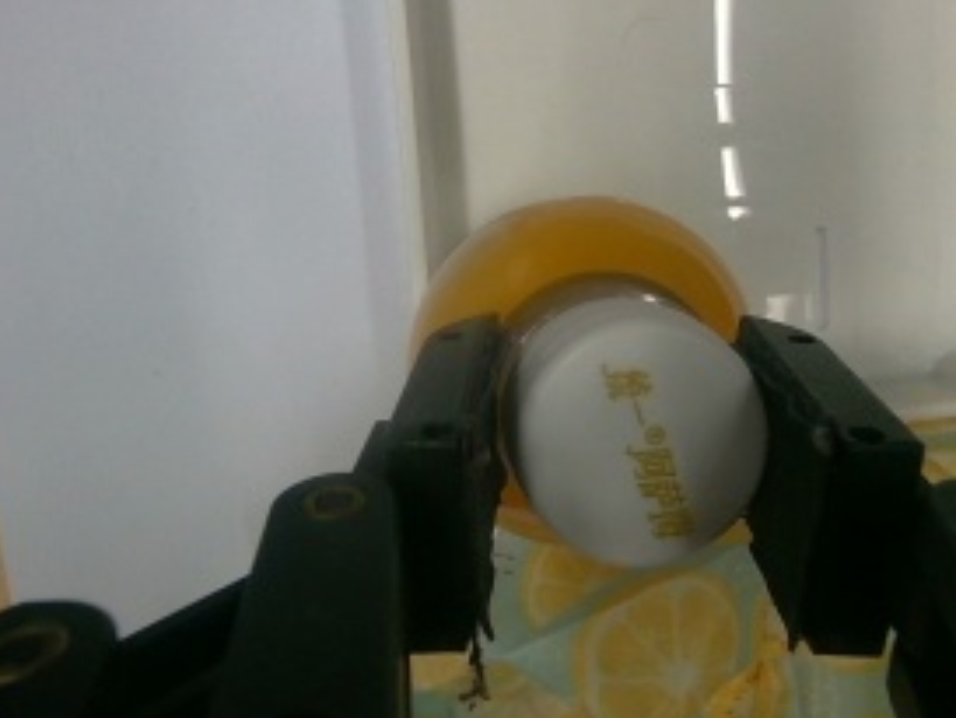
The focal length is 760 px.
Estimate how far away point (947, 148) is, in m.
0.258
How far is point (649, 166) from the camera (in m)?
0.249
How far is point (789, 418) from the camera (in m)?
0.085
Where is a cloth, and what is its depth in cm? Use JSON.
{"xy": [642, 670], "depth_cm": 17.9}
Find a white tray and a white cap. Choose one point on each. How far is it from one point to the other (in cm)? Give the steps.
White tray: pixel (891, 43), depth ≈ 25.1 cm
White cap: pixel (639, 411), depth ≈ 8.9 cm
Difference in the image plane ≈ 15.0 cm
Depth difference = 25.1 - 8.9 = 16.2 cm
Total distance = sqrt(difference in the image plane^2 + depth difference^2) = sqrt(15.0^2 + 16.2^2) = 22.1 cm
